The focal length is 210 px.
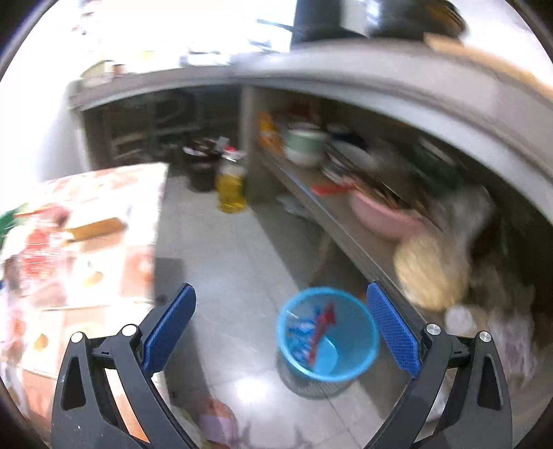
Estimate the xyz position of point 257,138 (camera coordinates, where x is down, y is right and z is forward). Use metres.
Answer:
(-0.420, -0.114, 0.947)

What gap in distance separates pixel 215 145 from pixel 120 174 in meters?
0.838

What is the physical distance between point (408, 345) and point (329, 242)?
0.549m

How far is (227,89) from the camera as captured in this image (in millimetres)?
1143

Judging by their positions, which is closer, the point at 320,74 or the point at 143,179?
the point at 320,74

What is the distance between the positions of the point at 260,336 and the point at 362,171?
570 mm

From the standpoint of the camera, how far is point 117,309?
165mm

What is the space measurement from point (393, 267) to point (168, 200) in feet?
4.012

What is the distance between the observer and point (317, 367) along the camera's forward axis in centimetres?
49.8

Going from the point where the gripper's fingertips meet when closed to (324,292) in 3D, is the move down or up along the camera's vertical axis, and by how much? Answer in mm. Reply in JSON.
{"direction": "down", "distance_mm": 130}

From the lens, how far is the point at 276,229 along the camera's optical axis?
103.7 cm

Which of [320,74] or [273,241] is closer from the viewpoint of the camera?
[320,74]

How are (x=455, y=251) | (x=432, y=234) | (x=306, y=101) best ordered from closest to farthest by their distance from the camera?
(x=455, y=251)
(x=432, y=234)
(x=306, y=101)

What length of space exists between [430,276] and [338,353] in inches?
14.55

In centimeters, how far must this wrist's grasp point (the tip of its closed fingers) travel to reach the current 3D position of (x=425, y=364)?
9.6

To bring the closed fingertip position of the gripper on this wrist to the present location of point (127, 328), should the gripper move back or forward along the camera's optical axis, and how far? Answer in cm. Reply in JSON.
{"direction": "back", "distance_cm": 6.9}

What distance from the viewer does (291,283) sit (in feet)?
2.598

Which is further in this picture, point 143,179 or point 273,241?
point 273,241

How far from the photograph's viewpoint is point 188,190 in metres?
1.253

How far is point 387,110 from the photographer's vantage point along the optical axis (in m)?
0.260

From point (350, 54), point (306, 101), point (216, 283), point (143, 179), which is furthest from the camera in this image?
point (306, 101)

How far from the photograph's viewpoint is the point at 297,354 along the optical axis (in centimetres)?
46.4

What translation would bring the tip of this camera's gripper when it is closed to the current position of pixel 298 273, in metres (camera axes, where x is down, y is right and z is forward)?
(0.152, 0.068, 0.708)

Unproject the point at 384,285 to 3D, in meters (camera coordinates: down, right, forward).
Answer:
(0.122, 0.214, 0.389)

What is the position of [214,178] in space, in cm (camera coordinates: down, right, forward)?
(-28.6, -40.0, 120.4)

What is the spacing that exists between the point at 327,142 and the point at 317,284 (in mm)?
515

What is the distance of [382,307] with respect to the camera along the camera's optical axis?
0.278 ft
